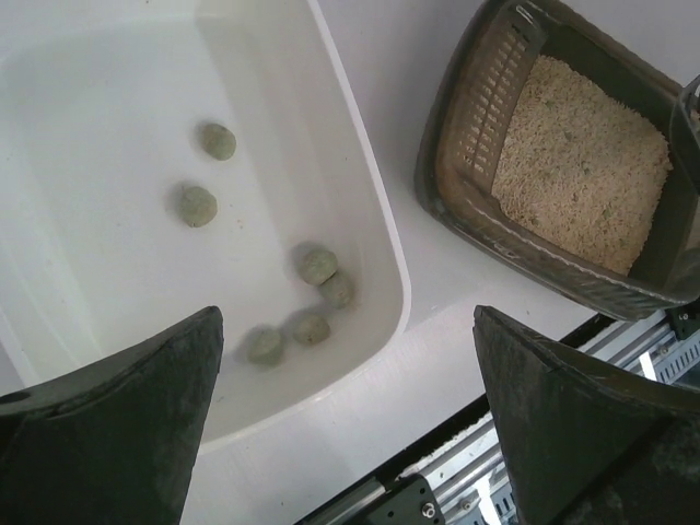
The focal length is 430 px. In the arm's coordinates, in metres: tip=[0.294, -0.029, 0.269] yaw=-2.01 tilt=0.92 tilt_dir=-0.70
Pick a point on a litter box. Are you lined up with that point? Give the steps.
Litter box: at (504, 38)
Going straight down, the gripper lands at: (260, 285)
Offset right in the picture ~ 0.217 m
Offset up in the picture ~ 0.229 m
Picture right, in the arm's axes = (cos(yaw), sin(yaw)) = (cos(-2.01), sin(-2.01)) = (-0.425, -0.905)
Picture up, in the arm's axes = (-sin(yaw), cos(yaw)) = (0.905, -0.425)
Move = offset right * picture right + offset up * picture up = 0.217 * (-0.425, -0.905) + 0.229 * (0.905, -0.425) = (0.115, -0.294) m
New position = tip + move = (0.294, -0.029) + (0.115, -0.294) = (0.409, -0.323) m
Length of the move = sqrt(0.115**2 + (-0.294)**2) = 0.316 m
Lined up (within 0.02 m)? 0.316 >= 0.02, so no
